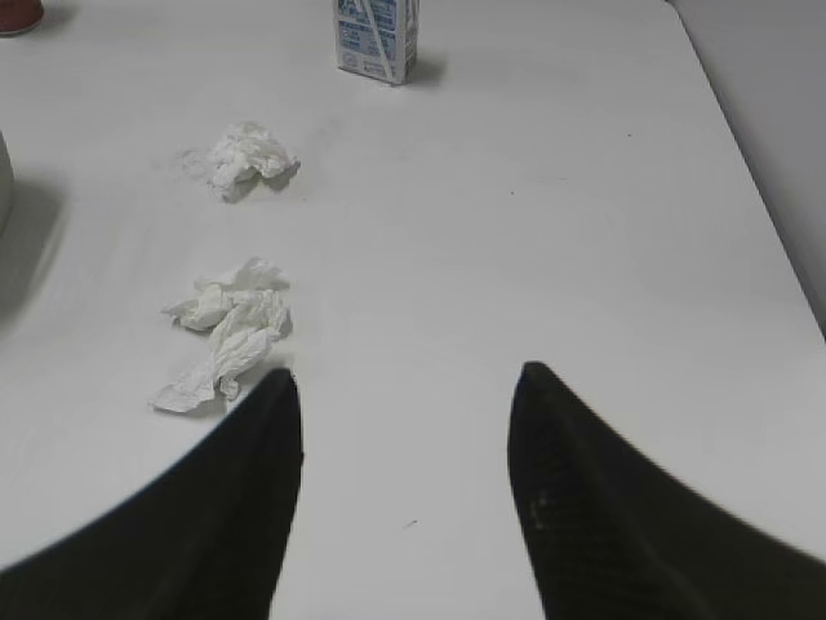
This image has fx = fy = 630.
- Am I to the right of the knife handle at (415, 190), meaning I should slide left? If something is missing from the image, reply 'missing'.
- missing
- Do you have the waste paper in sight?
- Yes.
